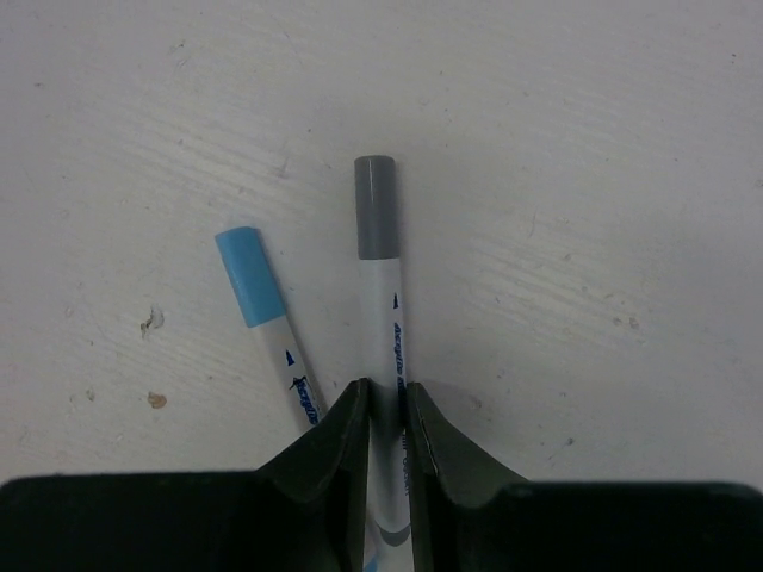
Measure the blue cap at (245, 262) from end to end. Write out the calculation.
Physical size ≈ 2.9 cm
Opposite edges: (234, 229), (266, 320)
Apparent size = √((266 − 234)² + (320 − 229)²) = 96 px
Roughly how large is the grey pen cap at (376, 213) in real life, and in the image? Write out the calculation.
Physical size ≈ 3.0 cm
Opposite edges: (374, 156), (379, 259)
Apparent size = √((379 − 374)² + (259 − 156)²) = 103 px
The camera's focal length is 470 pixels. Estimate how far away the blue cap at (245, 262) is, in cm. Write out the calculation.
Distance = focal length × physical size ÷ apparent size = 470 × 2.9 ÷ 96 = 14.2 cm
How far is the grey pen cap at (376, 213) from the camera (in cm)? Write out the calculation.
Distance = focal length × physical size ÷ apparent size = 470 × 3.0 ÷ 103 = 13.7 cm
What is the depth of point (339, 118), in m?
0.143
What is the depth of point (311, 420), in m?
0.152
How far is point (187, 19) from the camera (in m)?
0.142
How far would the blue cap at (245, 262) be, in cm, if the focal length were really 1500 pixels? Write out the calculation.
Distance = focal length × physical size ÷ apparent size = 1500 × 2.9 ÷ 96 = 45.3 cm
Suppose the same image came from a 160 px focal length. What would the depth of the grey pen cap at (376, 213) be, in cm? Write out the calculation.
Distance = focal length × physical size ÷ apparent size = 160 × 3.0 ÷ 103 = 4.7 cm
